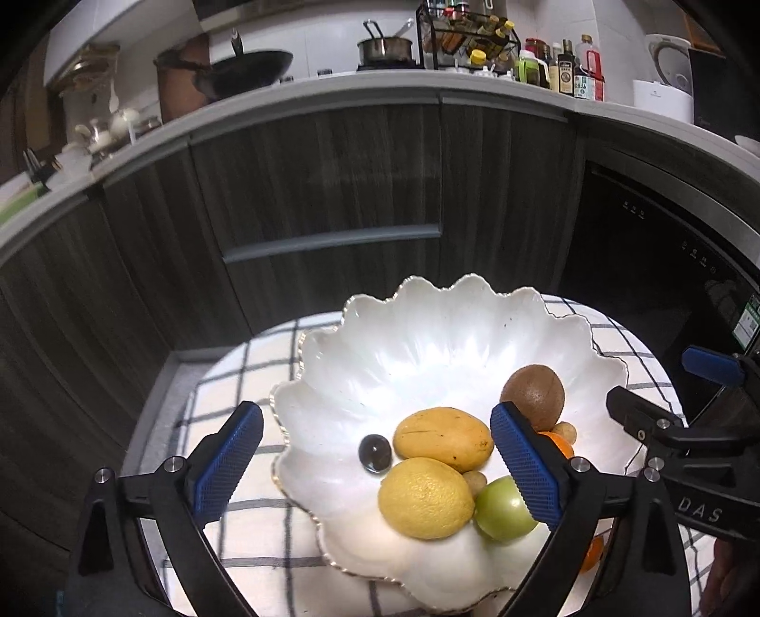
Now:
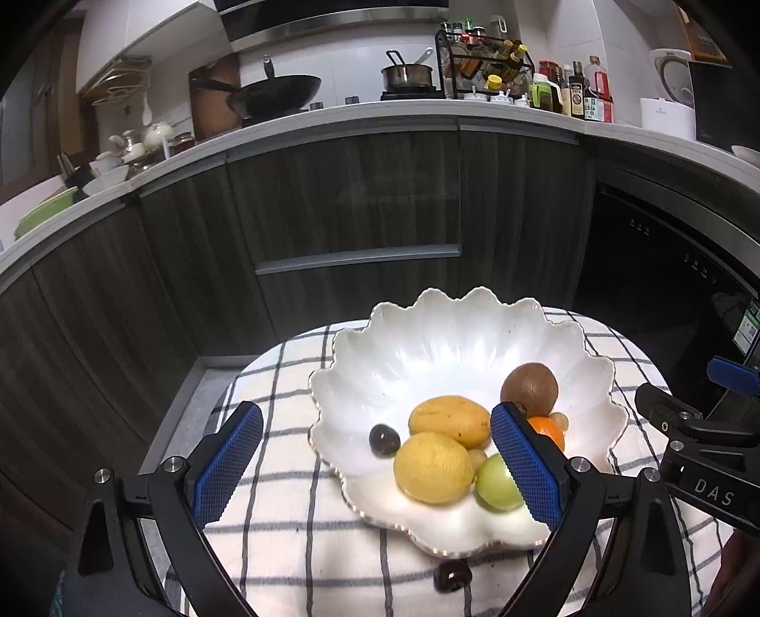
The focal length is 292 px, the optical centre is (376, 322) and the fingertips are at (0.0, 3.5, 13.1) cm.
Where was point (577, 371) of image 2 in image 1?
[584, 372]
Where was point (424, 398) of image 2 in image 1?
[411, 411]
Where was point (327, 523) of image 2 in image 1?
[307, 559]
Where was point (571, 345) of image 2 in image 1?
[576, 343]
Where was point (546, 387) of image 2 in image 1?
[554, 396]
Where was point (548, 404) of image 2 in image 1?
[555, 415]
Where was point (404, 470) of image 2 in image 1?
[391, 509]
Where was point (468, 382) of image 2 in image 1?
[460, 386]
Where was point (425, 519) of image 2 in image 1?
[419, 563]
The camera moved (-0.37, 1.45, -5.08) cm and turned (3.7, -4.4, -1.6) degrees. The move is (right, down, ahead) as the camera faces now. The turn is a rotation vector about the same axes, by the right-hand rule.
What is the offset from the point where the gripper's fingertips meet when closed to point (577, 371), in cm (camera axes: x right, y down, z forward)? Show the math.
Same point in image 1: (584, 372)
Lens distortion: large, but it has little effect on this depth
Without the rotation = (584, 372) rotated by (-3.7, 4.4, 1.6) degrees = (621, 402)
Disparity in x = 621 - 577 = 44 px
Pixels from centre = 621 - 376 = 245 px
Depth = (focal length * move right - pixels from centre * move ahead) / disparity = (292 * (-0.37) - 245 * (-5.08)) / 44 = (-108.04 - (-1244.6)) / 44 = 1136.56 / 44 = 25.8 cm
Right of the camera ~ 21.8 cm
Down from the camera ~ 5.3 cm
From the fingertips = (right, down, depth) - fingertips = (21.8, 5.3, 25.8) - (0.0, 3.5, 13.1) = (21.8, 1.8, 12.7) cm
Between the fingers? no
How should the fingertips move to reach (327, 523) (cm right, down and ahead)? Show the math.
Same point in image 1: (307, 559)
Lens distortion: too large to triangulate
Depth ~ 20.1 cm
Right of the camera ~ -4.2 cm
Down from the camera ~ 17.0 cm
From the fingertips = (right, down, depth) - fingertips = (-4.2, 17.0, 20.1) - (0.0, 3.5, 13.1) = (-4.2, 13.5, 7.0) cm
Between the fingers? no
